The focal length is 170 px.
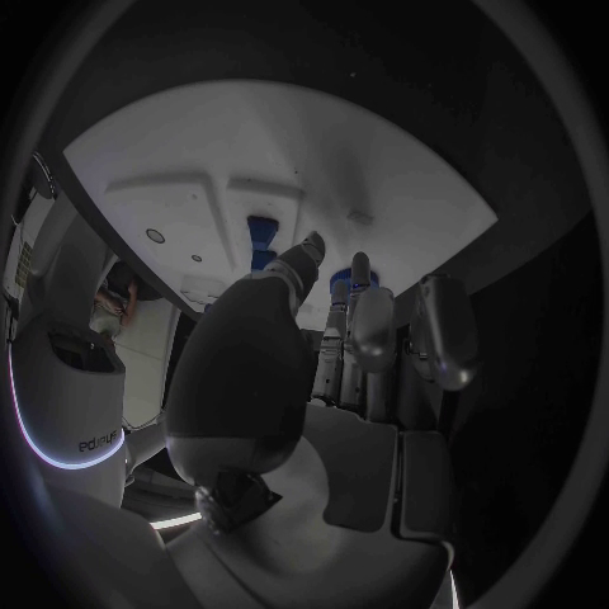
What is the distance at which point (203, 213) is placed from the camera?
118mm

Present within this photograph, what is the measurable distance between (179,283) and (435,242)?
0.379 meters

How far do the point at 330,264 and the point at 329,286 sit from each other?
0.148 feet

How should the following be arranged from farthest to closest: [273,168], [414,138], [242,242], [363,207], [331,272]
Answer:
[331,272] > [242,242] > [363,207] > [273,168] > [414,138]

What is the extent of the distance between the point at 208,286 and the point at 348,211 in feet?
0.706

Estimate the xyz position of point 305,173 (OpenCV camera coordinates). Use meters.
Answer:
(-0.002, -0.069, 0.101)

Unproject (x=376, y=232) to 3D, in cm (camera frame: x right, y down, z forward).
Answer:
(5.9, -5.1, 14.0)

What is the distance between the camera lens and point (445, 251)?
14.4 centimetres

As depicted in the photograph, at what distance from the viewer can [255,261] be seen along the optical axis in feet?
0.507

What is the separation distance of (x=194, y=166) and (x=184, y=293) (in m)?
0.198

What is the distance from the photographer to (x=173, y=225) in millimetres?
126

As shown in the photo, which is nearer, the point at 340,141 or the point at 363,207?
the point at 340,141

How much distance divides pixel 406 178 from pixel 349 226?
5.7cm

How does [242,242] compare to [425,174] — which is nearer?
[425,174]

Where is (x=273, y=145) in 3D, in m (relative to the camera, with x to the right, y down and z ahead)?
(-0.021, -0.076, 0.085)

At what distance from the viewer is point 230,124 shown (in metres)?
0.072

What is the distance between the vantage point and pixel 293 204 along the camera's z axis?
0.113m

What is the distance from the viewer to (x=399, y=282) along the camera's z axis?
0.204 metres

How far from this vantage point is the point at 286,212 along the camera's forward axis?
0.119m

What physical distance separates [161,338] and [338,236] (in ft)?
7.174

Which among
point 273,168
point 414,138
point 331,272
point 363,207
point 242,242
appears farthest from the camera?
point 331,272

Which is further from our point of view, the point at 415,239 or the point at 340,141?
the point at 415,239

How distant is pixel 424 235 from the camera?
13.2cm
